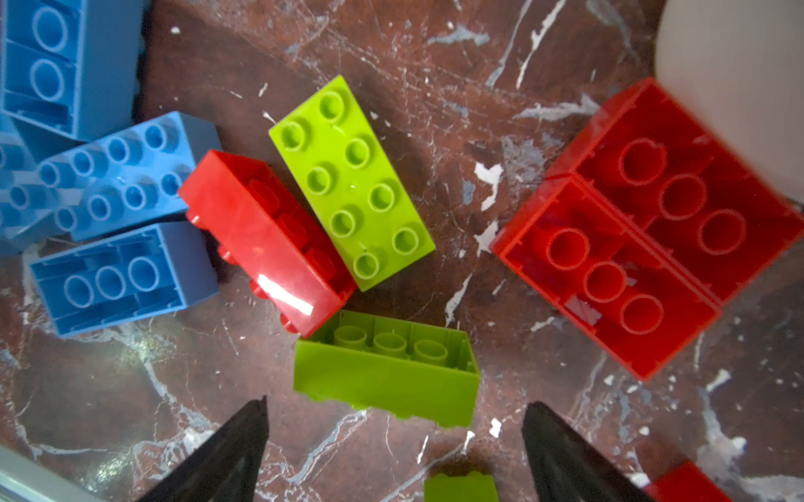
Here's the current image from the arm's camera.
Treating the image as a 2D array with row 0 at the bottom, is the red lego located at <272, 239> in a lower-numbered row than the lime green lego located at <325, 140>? Yes
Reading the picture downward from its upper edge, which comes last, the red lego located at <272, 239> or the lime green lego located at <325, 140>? The red lego
